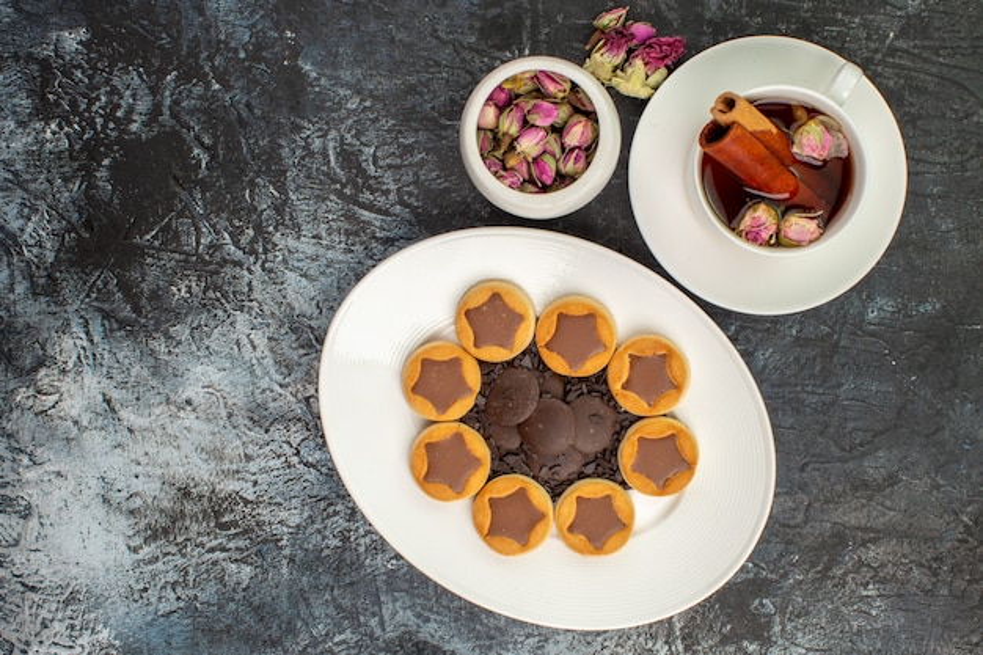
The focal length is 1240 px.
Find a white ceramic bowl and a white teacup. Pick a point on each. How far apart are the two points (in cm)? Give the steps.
White ceramic bowl: at (561, 195), depth ≈ 67.2 cm
White teacup: at (851, 134), depth ≈ 63.8 cm
Gap across the image ≈ 15.0 cm
Depth gap = 67.2 − 63.8 = 3.4 cm
Total distance = √(gap across the image² + depth gap²) = √(15.0² + 3.4²) = 15.4 cm
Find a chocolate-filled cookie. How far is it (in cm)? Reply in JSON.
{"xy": [495, 321], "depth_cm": 69.8}
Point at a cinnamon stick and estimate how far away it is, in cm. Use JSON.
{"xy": [749, 161], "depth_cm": 63.5}
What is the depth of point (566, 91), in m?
0.69
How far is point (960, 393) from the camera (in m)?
0.74
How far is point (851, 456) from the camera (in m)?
0.75
